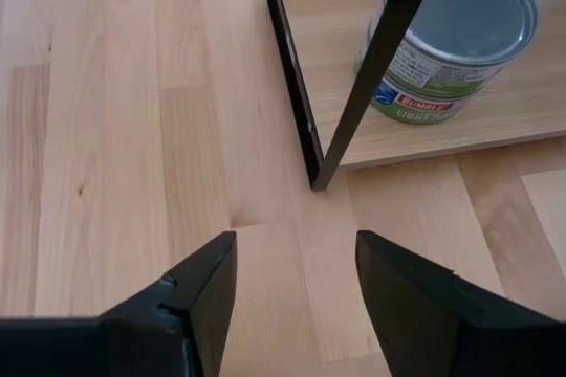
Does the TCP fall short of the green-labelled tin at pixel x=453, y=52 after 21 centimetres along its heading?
no
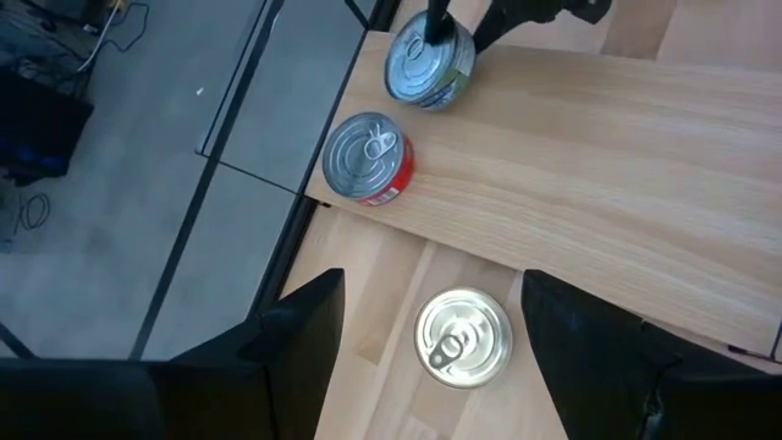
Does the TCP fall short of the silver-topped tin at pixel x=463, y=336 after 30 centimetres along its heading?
no
